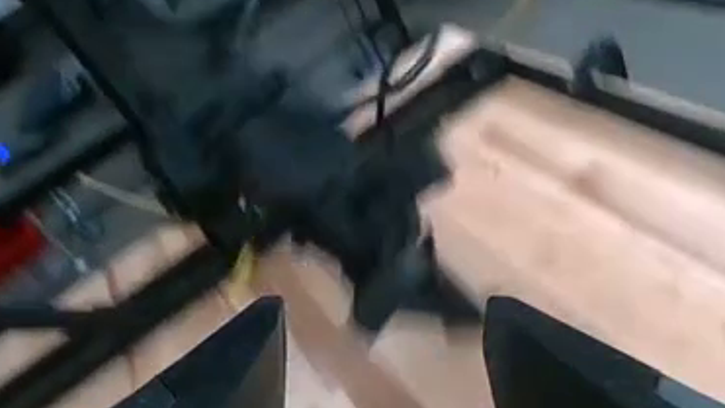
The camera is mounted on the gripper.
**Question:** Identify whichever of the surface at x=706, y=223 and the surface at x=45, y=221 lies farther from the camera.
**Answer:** The surface at x=45, y=221.

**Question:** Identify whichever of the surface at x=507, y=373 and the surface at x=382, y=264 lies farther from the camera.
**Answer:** The surface at x=382, y=264.

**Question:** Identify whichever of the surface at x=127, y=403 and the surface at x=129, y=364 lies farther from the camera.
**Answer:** The surface at x=129, y=364.

